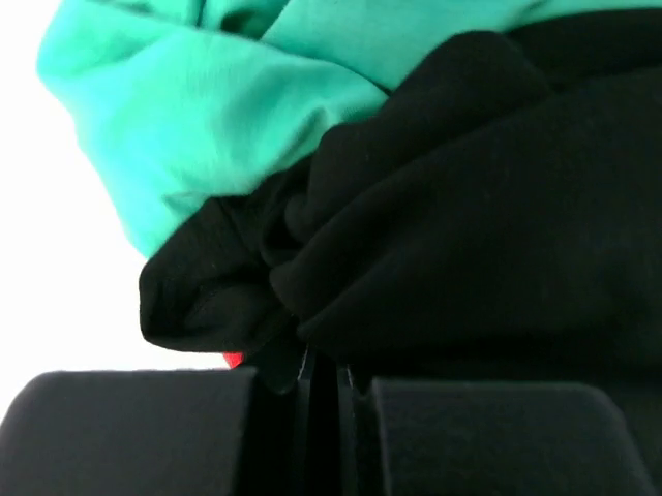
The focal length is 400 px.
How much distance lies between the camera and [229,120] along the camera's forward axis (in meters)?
0.132

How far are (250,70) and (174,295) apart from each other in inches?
3.34

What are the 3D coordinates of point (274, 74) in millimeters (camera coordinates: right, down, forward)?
(-19, -57, 129)

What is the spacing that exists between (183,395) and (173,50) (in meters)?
0.132

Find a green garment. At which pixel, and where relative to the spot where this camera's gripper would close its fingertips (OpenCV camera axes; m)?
(238,114), offset (-0.029, -0.063, -0.017)

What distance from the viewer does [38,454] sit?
0.031 m

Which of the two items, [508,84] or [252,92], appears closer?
[508,84]

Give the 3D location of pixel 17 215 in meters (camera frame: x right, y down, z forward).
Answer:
(-0.183, -0.022, 0.232)

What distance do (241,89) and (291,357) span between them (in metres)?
0.089

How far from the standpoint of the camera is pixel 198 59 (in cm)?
13.0

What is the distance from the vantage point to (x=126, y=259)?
8.84 inches

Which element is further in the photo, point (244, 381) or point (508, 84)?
point (508, 84)

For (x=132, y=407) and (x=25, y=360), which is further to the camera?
(x=25, y=360)

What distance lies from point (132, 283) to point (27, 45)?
12.9 cm

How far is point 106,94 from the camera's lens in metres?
0.142

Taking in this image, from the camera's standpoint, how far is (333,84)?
0.130 meters

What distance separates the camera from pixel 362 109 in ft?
0.427

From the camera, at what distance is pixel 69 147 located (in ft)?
0.690
